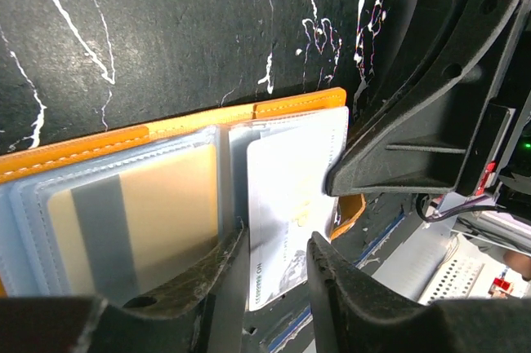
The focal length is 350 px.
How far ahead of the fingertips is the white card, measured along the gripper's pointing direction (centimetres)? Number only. 2.1
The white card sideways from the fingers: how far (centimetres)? right by 0.6
